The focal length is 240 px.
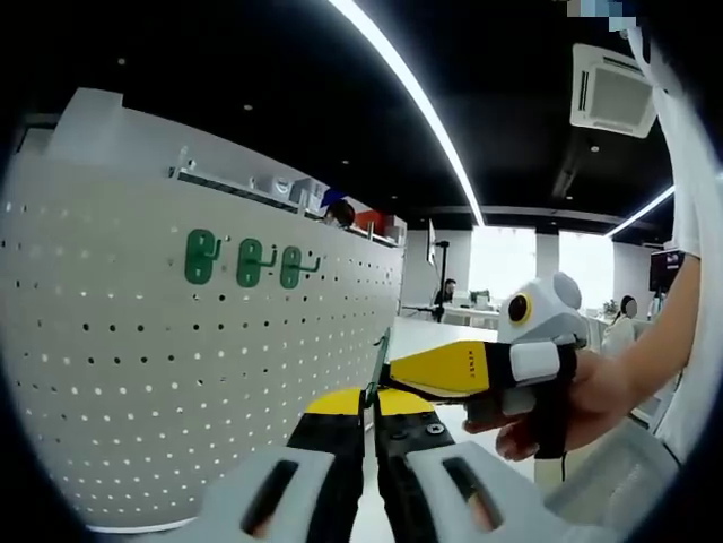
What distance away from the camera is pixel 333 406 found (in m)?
0.09

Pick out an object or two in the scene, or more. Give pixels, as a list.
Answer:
- white pegboard plate (137, 384)

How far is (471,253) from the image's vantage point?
517.7 centimetres

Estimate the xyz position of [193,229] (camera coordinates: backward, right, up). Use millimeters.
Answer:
(-154, -137, 38)

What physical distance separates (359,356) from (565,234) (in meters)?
5.98

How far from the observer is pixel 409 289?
17.897 feet

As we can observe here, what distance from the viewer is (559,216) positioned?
363.9 centimetres

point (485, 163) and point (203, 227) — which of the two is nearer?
point (203, 227)

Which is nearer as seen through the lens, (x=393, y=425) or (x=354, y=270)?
(x=393, y=425)

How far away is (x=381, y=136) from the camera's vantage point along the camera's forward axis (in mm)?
2628

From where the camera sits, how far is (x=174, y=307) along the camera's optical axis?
14.4cm

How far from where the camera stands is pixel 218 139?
80.57 inches

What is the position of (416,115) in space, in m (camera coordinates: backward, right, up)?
(-2.182, 0.575, 1.776)

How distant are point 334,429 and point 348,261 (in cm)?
27.2

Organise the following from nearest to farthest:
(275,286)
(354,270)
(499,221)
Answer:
(275,286), (354,270), (499,221)

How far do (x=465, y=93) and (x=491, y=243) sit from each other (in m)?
3.92

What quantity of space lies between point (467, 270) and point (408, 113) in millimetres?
3935

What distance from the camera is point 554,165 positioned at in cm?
236.6
